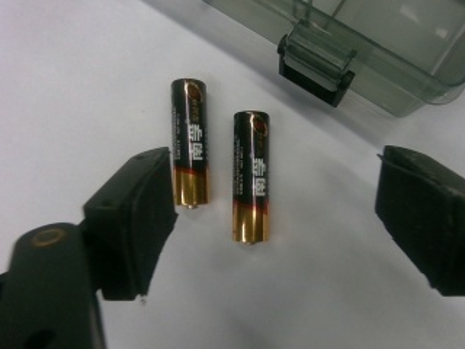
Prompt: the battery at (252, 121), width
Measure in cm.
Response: 1.3

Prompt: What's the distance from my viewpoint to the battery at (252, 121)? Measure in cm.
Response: 11.7

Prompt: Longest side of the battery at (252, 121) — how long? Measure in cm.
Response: 4.9

